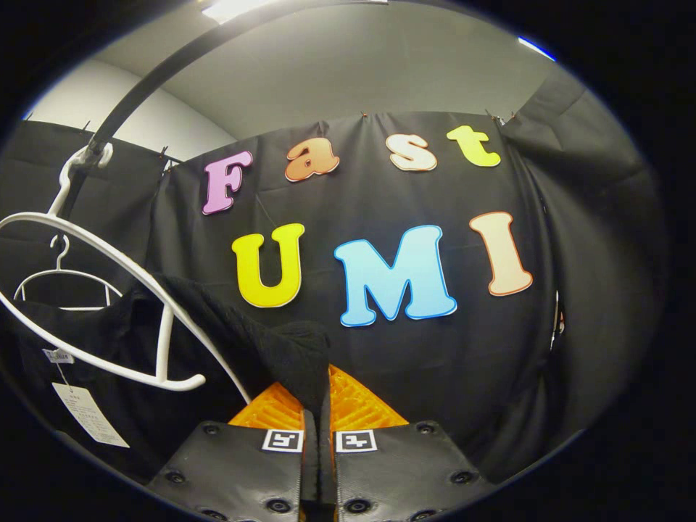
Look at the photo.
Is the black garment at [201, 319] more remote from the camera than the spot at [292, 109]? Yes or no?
no
